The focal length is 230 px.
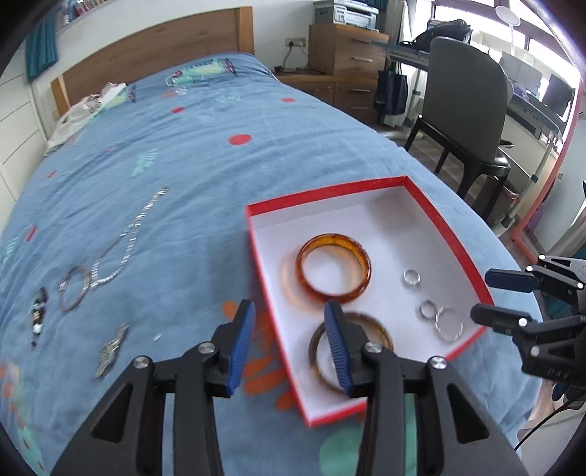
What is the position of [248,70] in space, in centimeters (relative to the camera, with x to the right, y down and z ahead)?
(-22.1, -93.2, 91.2)

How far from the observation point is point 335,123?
0.45 m

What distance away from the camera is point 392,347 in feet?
0.55

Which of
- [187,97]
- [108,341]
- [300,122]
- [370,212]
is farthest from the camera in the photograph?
[187,97]

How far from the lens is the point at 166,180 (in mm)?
315

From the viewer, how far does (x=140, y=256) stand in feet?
0.73

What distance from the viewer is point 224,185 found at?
0.30 m

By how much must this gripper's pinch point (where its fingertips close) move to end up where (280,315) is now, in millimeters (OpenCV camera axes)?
(-8, 27, 64)

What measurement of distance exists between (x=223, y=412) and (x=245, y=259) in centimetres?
14.8

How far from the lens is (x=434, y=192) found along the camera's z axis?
295 mm

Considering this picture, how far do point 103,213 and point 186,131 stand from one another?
0.28 meters

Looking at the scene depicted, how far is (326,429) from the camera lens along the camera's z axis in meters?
0.13

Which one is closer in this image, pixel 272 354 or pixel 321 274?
pixel 272 354

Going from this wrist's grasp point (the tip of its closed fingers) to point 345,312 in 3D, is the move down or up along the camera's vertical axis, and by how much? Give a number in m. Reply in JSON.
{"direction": "down", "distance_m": 0.024}

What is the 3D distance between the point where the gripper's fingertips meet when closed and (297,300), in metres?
0.07

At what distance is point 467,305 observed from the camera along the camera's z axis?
0.18m

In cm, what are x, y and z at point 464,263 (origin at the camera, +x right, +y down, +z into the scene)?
(18.5, 1.9, 18.5)

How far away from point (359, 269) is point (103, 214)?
38.1cm

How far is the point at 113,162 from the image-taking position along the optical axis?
1.232ft

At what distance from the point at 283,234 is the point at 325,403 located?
0.568 ft

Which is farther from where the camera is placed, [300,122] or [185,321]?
[300,122]

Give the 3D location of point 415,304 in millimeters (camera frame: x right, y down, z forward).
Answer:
(126, 58, 195)

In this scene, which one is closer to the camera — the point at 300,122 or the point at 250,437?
the point at 250,437

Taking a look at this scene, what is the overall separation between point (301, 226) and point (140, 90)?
4.222ft

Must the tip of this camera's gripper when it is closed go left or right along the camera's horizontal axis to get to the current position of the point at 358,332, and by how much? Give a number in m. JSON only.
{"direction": "right", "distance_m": 0.029}

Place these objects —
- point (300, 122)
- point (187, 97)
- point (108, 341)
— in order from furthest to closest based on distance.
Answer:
point (187, 97)
point (300, 122)
point (108, 341)

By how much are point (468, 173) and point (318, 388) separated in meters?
0.92
